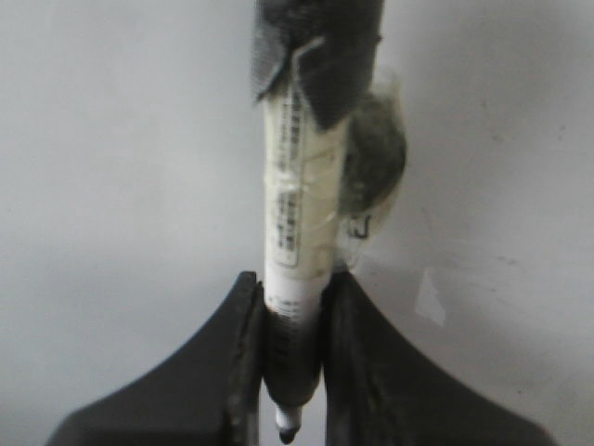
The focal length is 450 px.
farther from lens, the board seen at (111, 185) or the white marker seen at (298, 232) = board
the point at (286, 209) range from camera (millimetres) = 88
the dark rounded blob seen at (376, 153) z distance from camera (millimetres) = 98
